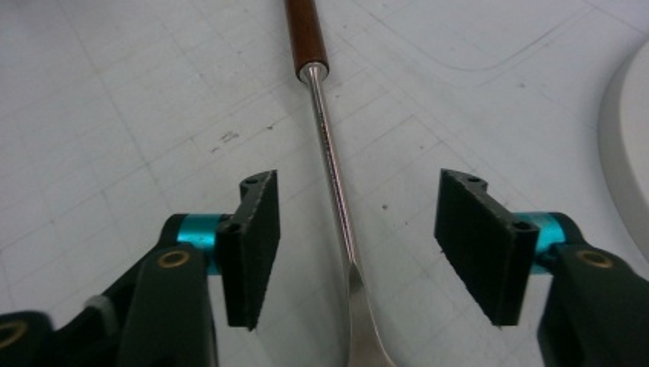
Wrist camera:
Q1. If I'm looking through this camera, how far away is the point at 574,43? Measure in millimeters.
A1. About 176 mm

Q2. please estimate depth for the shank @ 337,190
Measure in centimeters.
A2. About 14.5 cm

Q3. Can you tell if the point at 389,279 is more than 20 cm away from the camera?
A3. Nope

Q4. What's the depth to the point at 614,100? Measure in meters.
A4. About 0.150 m

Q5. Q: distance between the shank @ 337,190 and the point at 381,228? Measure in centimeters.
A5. About 2.5 cm

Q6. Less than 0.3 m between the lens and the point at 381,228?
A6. Yep

